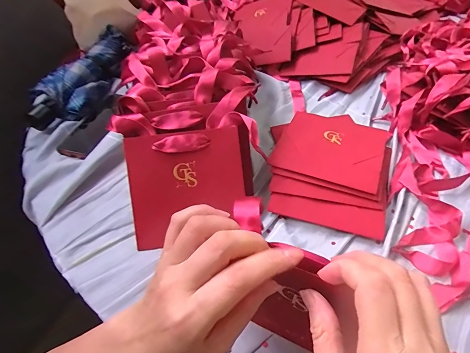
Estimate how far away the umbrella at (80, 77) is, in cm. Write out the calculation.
Edge pixels: (29, 126), (131, 43)
Actual size: about 25.7 cm
Apparent size = sqrt((131 - 29)^2 + (126 - 43)^2) = 132 px
Focal length: about 300 px
Depth = focal length * actual size / apparent size = 300 * 25.7 / 132 = 58.4 cm
